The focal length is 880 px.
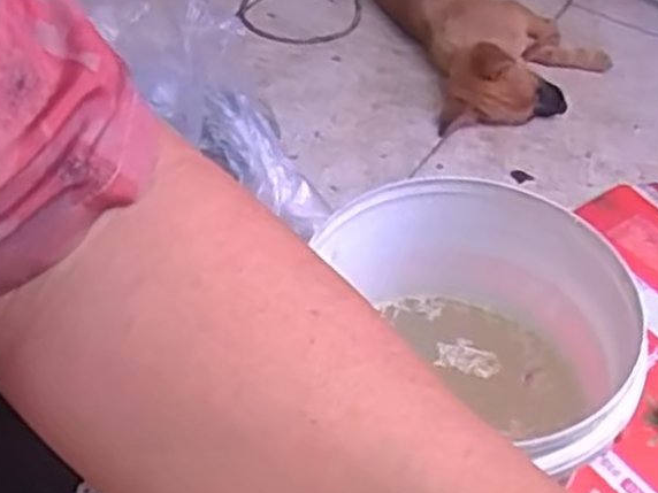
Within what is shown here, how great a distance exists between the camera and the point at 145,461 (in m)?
0.25

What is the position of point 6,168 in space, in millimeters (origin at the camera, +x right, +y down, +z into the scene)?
(-81, -20, 229)

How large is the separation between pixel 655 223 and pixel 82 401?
97.3 centimetres

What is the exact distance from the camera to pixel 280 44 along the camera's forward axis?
137.0cm

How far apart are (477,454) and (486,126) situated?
103.0 centimetres

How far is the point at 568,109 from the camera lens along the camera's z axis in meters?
1.24

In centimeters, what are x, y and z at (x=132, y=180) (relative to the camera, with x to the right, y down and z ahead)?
(-5.6, -1.9, 26.0)

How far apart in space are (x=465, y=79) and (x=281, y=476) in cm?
104.8

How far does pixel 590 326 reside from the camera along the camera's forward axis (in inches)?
28.24

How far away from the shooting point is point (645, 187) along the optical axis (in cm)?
113.2

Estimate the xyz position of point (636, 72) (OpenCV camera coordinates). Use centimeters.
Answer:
(50.8, -28.6, 141.0)

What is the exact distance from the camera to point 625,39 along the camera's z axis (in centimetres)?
146.7

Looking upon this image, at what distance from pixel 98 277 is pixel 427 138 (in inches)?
39.12

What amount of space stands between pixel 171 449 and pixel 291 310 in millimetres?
49

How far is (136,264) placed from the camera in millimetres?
255

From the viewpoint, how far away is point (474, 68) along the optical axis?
119.4cm

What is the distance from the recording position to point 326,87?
4.269ft

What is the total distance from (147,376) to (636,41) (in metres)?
1.39
